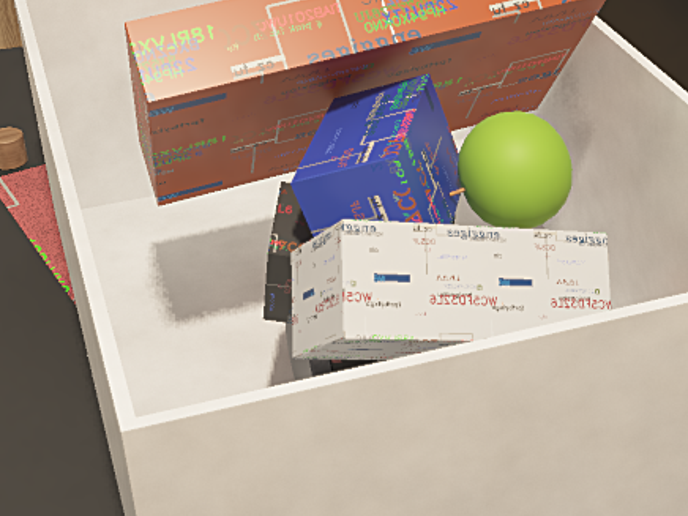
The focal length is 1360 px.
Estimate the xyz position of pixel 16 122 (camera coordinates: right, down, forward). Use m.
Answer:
(-0.328, -0.136, 1.386)

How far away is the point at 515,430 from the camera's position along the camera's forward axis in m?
0.689

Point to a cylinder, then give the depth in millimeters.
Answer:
[7,149], 1289 millimeters

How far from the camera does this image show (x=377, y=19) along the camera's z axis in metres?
0.849

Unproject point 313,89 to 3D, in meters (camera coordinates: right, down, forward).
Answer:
(-0.020, -0.109, 0.879)

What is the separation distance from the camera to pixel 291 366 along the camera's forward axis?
101.2cm

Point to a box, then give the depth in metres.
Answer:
(381, 160), 0.790 metres

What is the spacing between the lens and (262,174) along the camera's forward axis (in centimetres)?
101.7

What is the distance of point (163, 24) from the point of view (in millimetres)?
833

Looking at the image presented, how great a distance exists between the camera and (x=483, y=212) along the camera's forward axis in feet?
2.817

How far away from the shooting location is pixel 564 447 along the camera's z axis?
70.6cm

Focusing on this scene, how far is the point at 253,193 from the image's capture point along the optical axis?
48.51 inches

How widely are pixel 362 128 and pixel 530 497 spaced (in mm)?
257

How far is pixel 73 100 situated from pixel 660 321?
647mm
